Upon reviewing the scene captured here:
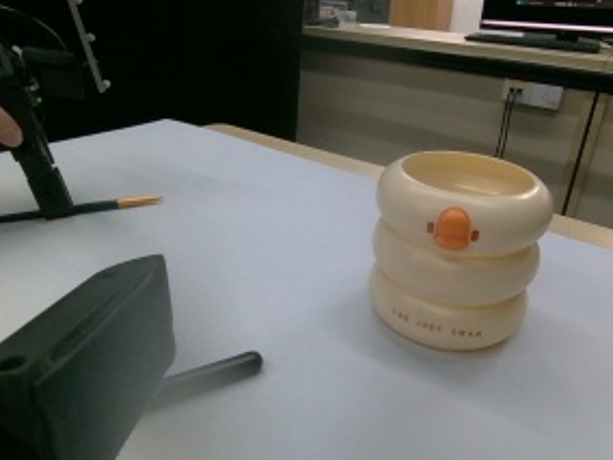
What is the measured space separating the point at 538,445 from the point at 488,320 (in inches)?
2.78

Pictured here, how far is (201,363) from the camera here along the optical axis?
0.879 ft

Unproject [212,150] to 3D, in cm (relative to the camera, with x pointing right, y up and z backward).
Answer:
(-11.7, 10.2, -61.5)

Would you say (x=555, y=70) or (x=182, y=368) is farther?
(x=555, y=70)

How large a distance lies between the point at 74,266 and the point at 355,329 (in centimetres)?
21.3

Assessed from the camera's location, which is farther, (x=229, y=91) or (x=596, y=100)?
(x=229, y=91)

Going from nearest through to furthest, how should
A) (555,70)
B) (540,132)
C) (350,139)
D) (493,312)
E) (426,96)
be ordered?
(493,312), (555,70), (540,132), (426,96), (350,139)

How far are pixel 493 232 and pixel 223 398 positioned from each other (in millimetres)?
162

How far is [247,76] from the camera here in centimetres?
157.0

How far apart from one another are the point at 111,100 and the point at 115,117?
0.174 feet

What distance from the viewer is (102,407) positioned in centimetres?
6.6

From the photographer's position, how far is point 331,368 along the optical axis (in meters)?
0.263

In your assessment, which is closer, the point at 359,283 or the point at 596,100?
the point at 359,283

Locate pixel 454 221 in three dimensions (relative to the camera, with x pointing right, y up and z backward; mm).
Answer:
(75, 4, -231)

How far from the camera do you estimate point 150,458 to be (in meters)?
0.213

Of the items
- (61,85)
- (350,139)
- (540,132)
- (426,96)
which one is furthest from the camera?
(350,139)

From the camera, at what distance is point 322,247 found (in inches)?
15.40

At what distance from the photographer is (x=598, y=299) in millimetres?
323

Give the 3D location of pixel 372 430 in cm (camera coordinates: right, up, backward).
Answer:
(3.2, -9.8, -22.4)

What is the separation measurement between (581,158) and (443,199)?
1361 mm

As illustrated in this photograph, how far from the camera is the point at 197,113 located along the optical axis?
1.763 m

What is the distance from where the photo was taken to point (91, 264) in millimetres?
363

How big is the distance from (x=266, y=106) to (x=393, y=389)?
1.415m
